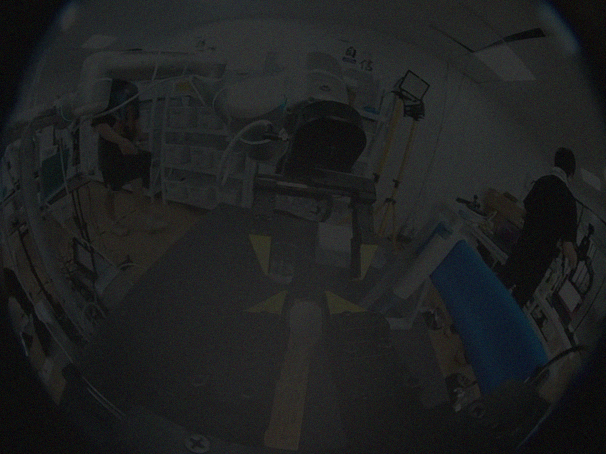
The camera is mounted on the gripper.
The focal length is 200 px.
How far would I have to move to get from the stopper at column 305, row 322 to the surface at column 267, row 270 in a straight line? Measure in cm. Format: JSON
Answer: {"result_cm": 9}
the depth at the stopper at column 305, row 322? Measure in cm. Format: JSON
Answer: {"result_cm": 9}
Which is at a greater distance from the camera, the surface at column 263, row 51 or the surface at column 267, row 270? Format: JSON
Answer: {"result": "surface at column 263, row 51"}
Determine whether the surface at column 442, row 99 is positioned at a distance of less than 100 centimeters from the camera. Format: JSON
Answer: {"result": false}
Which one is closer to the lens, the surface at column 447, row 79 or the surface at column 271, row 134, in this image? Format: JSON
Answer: {"result": "surface at column 271, row 134"}
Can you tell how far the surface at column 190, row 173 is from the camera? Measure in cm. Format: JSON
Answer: {"result_cm": 218}
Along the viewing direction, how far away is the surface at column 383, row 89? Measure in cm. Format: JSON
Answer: {"result_cm": 180}
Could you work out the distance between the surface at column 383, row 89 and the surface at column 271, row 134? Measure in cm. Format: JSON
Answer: {"result_cm": 230}
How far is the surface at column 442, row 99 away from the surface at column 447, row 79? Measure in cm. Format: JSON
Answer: {"result_cm": 34}
